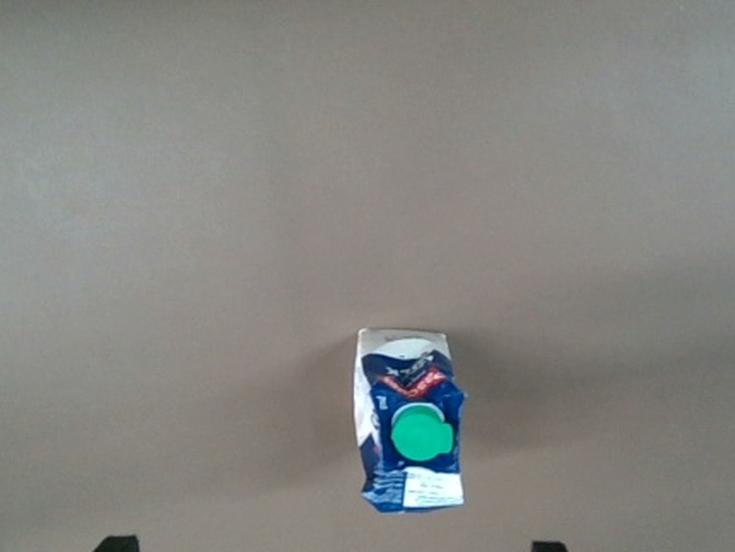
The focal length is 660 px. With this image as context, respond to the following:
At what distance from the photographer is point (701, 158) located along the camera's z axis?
1.806ft

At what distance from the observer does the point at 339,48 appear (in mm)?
548

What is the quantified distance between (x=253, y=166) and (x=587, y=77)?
11.17 inches

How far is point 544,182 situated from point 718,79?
164 mm

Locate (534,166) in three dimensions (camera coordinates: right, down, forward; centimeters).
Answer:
(13.9, -9.1, 55.5)

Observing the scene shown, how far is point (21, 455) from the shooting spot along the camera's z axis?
1.943ft

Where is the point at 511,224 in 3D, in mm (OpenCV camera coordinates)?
(122, -43, 560)

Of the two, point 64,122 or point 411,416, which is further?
point 64,122

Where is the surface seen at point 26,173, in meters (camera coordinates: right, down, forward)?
(-0.285, -0.085, 0.564)

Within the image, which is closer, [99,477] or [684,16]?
[684,16]

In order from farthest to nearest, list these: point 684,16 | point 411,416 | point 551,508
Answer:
point 551,508
point 684,16
point 411,416

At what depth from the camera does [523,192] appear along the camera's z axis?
55.7 centimetres

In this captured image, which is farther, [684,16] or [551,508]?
[551,508]

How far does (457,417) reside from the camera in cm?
39.7

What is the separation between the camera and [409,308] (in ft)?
1.871

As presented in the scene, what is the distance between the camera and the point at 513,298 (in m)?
0.567

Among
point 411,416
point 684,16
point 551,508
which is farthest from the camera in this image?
point 551,508

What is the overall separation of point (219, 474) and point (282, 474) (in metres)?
0.057

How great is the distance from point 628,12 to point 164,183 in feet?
1.325

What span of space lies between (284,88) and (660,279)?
356 mm

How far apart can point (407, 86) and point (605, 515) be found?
1.377 ft

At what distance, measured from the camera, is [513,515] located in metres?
0.589

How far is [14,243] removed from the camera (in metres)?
0.571
